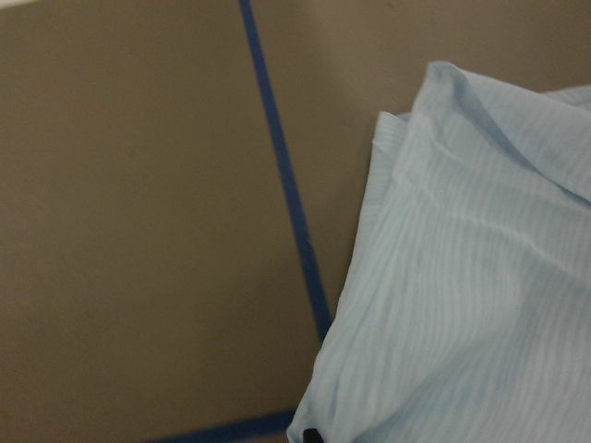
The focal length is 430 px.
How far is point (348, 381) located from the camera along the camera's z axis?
209 mm

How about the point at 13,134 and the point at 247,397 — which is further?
the point at 13,134

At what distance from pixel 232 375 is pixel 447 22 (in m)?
0.316

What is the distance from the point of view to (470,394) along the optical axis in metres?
0.218

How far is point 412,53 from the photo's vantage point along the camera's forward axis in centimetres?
33.9

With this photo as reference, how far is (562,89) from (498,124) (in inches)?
2.58

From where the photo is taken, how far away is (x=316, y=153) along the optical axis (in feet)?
1.002

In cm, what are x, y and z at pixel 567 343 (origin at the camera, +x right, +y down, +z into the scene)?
(14.4, 6.4, 22.8)

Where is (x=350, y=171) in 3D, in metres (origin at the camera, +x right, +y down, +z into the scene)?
(0.037, -0.036, 0.296)

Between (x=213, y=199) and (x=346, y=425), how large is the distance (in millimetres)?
168

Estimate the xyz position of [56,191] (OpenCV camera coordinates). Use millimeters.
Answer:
(-176, -24, 316)

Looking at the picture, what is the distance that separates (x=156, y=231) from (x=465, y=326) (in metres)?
0.202

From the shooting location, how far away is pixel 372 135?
0.307 meters

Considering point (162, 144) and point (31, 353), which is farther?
point (162, 144)

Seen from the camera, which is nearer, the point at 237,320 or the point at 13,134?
the point at 237,320

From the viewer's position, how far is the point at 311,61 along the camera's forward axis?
1.134 ft

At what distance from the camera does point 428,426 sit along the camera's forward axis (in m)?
0.212

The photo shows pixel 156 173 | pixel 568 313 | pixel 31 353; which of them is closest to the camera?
pixel 568 313

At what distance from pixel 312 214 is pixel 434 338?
0.108 m

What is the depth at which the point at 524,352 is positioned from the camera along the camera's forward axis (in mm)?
227

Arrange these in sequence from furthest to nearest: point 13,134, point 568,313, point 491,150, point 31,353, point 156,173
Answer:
point 13,134 > point 156,173 > point 491,150 > point 31,353 > point 568,313

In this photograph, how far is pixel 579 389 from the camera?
0.712 ft

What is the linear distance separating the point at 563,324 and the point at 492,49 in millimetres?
215
